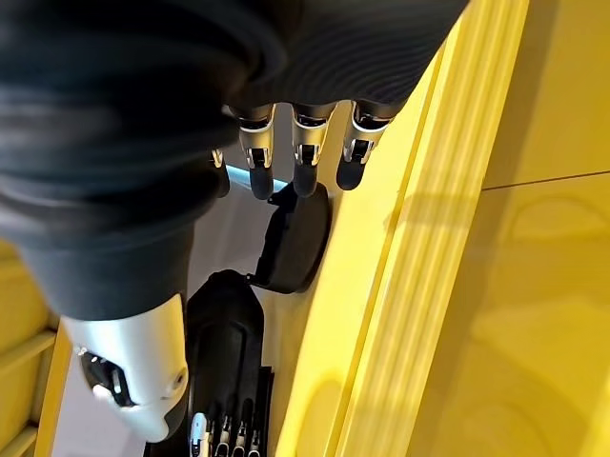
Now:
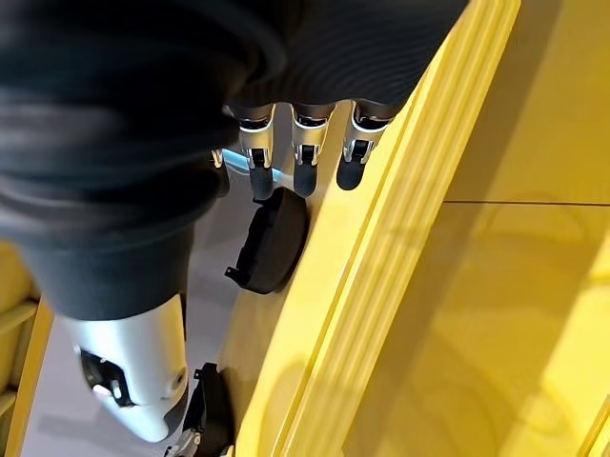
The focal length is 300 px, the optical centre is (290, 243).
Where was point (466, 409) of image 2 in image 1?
[527, 419]
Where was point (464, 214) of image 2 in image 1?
[495, 201]
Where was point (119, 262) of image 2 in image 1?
on the gripper
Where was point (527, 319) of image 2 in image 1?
[585, 308]
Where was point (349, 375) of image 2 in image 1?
[398, 392]
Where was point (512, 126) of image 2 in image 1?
[530, 104]
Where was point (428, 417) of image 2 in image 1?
[483, 432]
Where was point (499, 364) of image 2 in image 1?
[560, 363]
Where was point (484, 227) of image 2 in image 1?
[517, 213]
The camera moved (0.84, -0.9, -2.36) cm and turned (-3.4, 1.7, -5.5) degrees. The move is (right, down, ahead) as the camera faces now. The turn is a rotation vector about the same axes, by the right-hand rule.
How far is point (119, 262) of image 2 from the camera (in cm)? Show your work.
Same point in image 1: it moves with the camera, so can't triangulate
Estimated depth ≈ 7.5 cm
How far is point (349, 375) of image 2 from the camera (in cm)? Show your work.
Same point in image 1: (398, 392)
Lens distortion: small
Without the rotation = (398, 392) rotated by (3.4, -1.7, 5.5) degrees = (372, 378)
Parallax in x = 372 - 349 = 23 px
Pixels from centre = 372 - 290 = 82 px
Depth = (focal length × move right - pixels from centre × move ahead) / parallax = (300 × 0.84 - 82 × (-2.36)) / 23 = (252 - (-193.52)) / 23 = 445.52 / 23 = 19.4 cm
